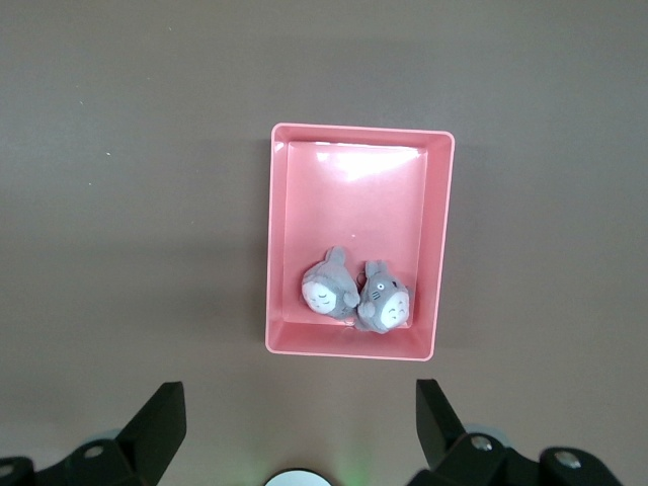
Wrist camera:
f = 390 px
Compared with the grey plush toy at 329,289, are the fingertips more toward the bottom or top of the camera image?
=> bottom
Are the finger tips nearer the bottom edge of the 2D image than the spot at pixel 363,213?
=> yes
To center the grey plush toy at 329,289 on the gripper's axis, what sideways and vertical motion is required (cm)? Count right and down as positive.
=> 1.9, 5.2
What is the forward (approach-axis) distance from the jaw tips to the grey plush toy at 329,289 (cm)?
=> 40.3
